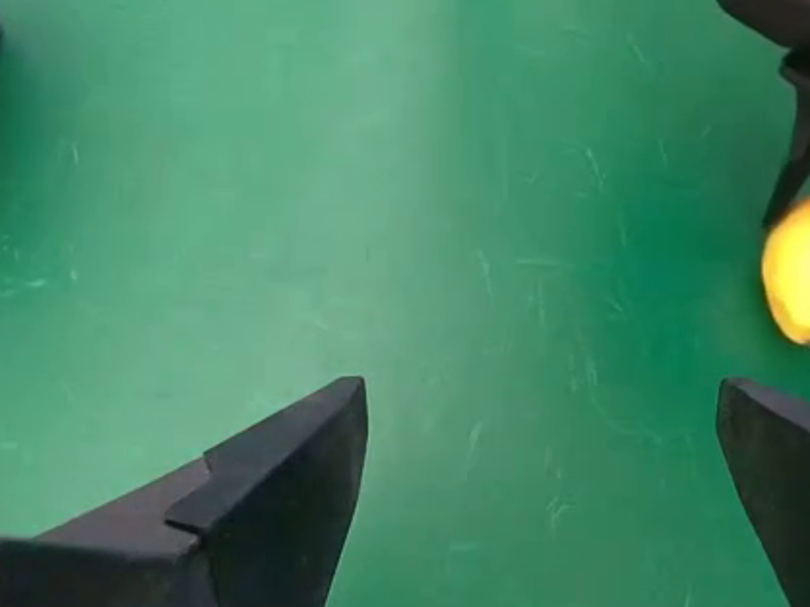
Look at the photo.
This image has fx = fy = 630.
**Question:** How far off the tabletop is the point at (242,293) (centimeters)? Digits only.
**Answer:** 0

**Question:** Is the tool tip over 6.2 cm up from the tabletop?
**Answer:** Yep.

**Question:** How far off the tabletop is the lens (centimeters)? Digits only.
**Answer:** 24

